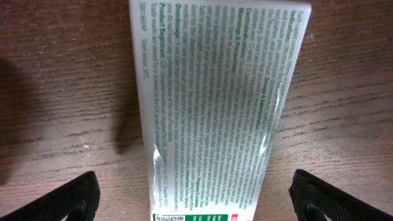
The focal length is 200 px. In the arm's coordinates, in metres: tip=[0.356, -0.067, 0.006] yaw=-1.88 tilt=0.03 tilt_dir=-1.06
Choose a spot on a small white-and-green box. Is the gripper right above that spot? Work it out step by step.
Small white-and-green box: pixel (215, 104)
Spot straight below the gripper: (195, 181)
Error right in the image ≈ 0.007 m
Error up in the image ≈ 0.045 m
Image right, in the arm's axes = (cos(yaw), sin(yaw)) = (cos(-1.88), sin(-1.88)) = (-0.304, -0.953)
Image up, in the arm's axes = (-sin(yaw), cos(yaw)) = (0.953, -0.304)
Move = error right × image right + error up × image up = 0.007 × (-0.304, -0.953) + 0.045 × (0.953, -0.304) = (0.041, -0.020) m
New position = tip + move = (0.356, -0.067) + (0.041, -0.020) = (0.397, -0.087) m
Distance to move = √(0.041² + (-0.020)²) = 0.046 m
Lined up (within 0.02 m)? 0.046 ≥ 0.02, so no
